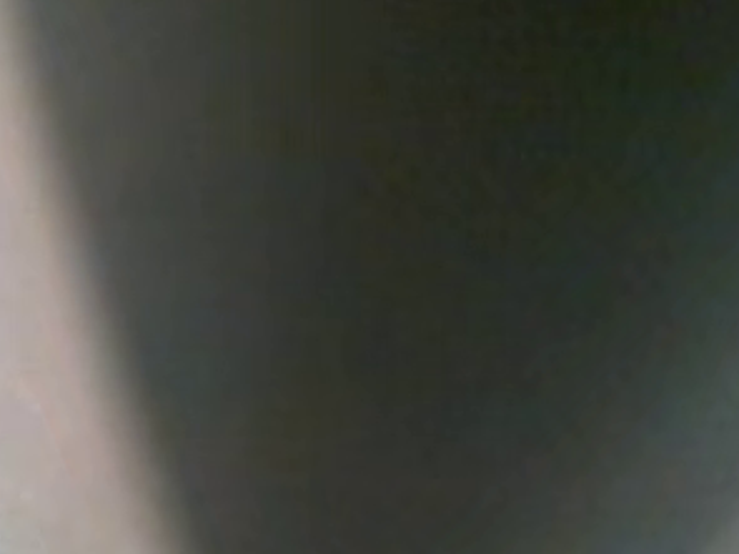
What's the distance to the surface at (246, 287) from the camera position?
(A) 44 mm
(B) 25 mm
A

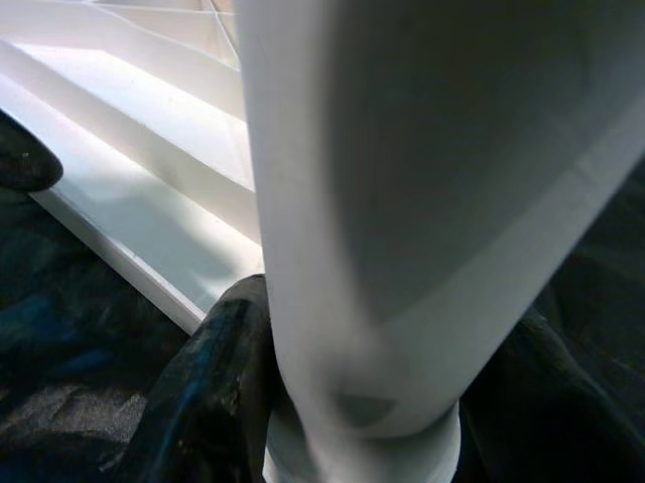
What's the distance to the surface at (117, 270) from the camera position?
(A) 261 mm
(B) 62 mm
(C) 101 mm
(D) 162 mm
D

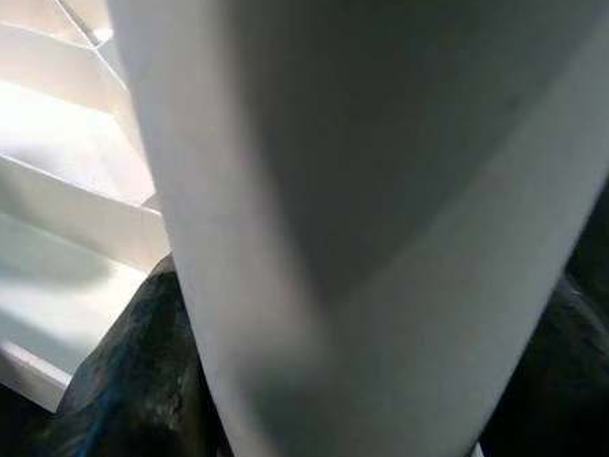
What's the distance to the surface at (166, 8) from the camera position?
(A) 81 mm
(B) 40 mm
B

